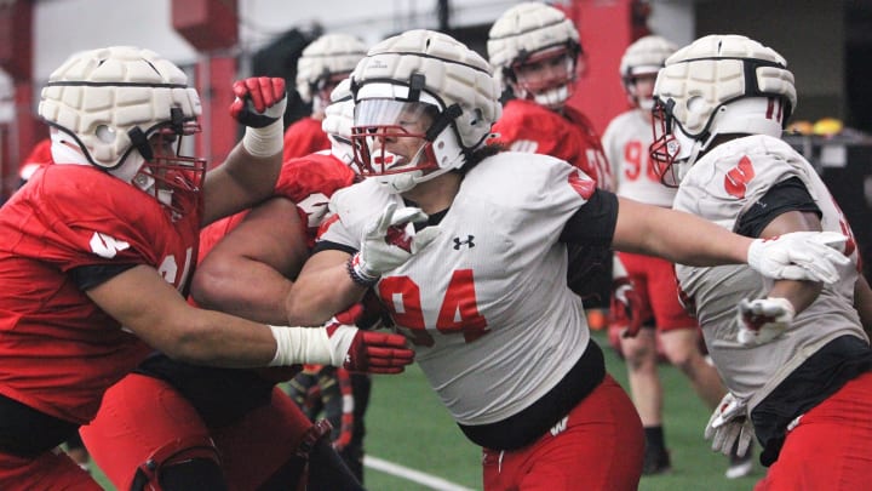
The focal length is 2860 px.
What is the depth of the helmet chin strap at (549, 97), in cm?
1189.1
